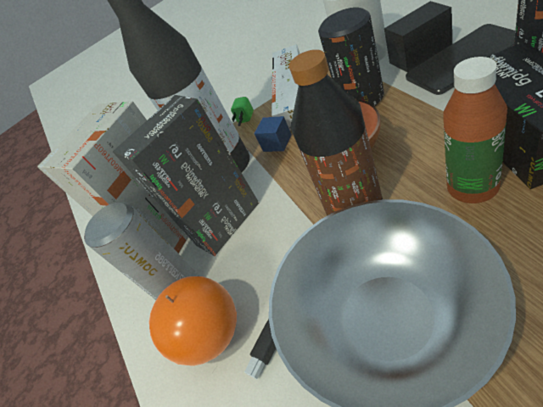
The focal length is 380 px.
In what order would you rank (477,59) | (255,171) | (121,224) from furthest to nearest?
(255,171)
(121,224)
(477,59)

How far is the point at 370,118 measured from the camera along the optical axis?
0.48 meters

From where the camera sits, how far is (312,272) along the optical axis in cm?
36.9

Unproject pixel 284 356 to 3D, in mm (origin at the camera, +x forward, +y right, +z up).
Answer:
(296, 10, -119)

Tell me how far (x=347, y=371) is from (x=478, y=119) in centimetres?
23.3

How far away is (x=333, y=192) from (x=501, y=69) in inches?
8.35

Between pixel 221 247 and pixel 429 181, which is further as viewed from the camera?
pixel 221 247

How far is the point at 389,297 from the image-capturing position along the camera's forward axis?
348mm

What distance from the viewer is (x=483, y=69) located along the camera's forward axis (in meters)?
0.29

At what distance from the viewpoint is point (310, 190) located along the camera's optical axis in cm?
47.7

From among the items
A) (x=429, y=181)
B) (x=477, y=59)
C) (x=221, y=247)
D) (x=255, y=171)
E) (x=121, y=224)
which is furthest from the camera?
(x=255, y=171)

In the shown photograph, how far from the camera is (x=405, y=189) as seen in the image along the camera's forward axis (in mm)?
425

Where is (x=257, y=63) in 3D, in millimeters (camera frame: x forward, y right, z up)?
(759, -28, 279)

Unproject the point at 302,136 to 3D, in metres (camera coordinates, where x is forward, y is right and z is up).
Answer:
(0.333, 0.027, 0.059)

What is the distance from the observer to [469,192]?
0.37 meters

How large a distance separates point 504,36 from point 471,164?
0.984ft

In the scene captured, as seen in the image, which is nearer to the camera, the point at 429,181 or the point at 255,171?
the point at 429,181

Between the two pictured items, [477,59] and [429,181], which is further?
[429,181]

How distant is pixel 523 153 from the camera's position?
0.36 m

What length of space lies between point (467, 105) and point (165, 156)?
273mm

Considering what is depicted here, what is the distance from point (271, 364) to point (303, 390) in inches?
1.55

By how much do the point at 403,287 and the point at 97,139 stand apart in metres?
0.33

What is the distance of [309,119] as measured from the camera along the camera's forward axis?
321 mm
